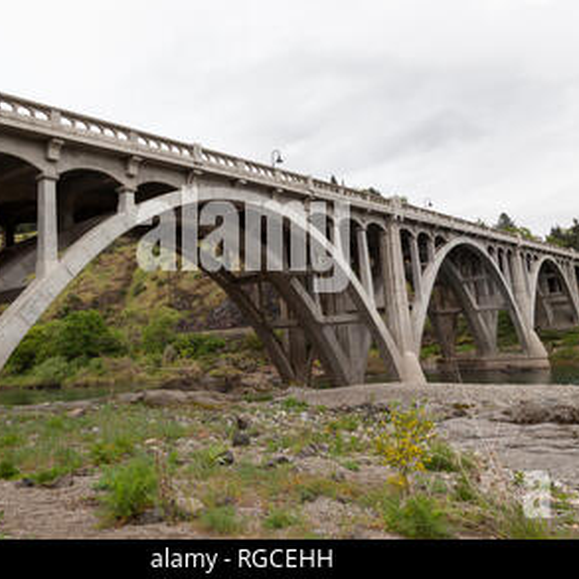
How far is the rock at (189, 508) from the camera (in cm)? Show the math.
Edges: (176, 506), (204, 506)
True size ≈ 29.9 cm
Size in the image = 204 − 176 = 28 px
Focal length ≈ 490 px
Distance = focal length × true size / size in the image = 490 × 29.9 / 28 = 523.2 cm
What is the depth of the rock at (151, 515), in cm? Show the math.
Edges: (138, 520), (163, 511)
True size ≈ 26.9 cm
Size in the image = √((163 − 138)² + (520 − 511)²) = 27 px
Distance = focal length × true size / size in the image = 490 × 26.9 / 27 = 488.2 cm
